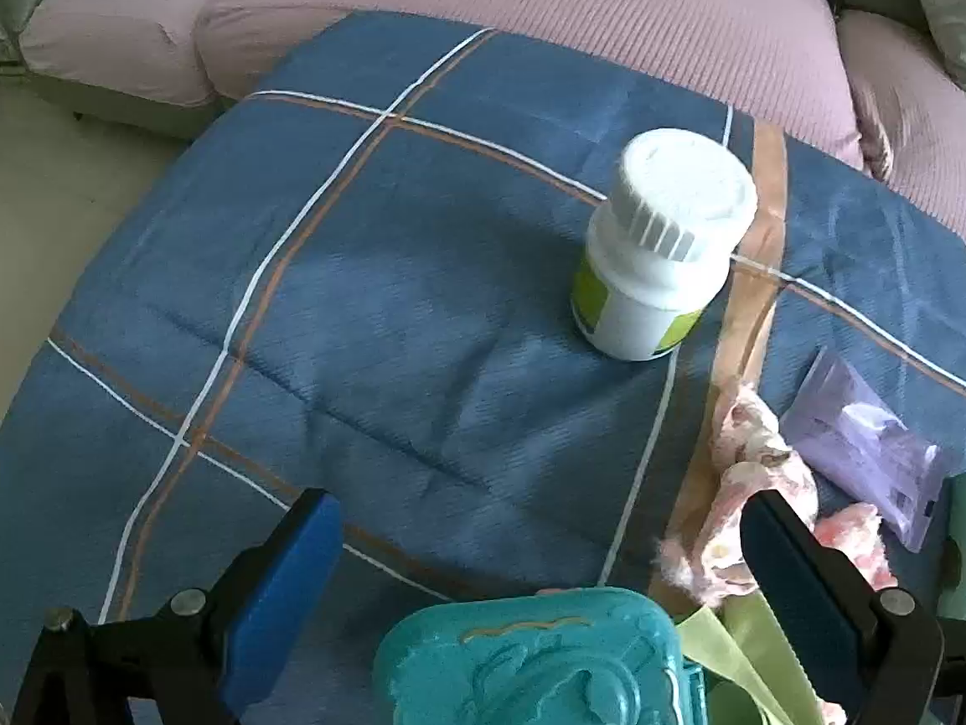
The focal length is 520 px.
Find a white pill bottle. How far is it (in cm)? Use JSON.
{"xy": [682, 201], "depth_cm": 15.6}
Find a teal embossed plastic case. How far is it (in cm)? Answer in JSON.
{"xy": [551, 723], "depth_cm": 10.0}
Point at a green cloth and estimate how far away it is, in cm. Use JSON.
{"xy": [733, 651], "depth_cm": 15.7}
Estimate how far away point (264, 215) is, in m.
0.24
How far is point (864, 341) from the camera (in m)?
0.25
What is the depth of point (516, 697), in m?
0.10
